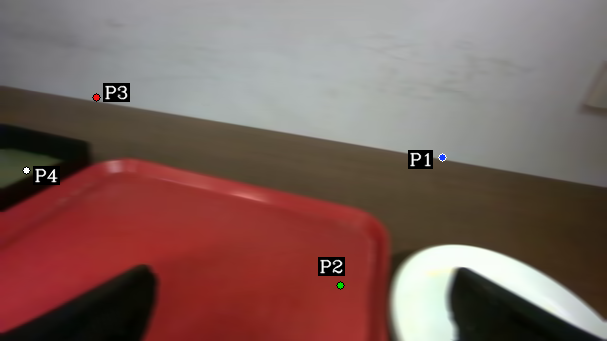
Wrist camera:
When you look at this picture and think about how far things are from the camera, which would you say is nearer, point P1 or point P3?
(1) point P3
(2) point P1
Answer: 2
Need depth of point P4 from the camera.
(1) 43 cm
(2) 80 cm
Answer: 1
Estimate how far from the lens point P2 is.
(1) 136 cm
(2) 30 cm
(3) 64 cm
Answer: 2
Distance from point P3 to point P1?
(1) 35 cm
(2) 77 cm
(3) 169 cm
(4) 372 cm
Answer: 2
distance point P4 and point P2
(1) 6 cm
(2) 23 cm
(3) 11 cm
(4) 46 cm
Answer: 4
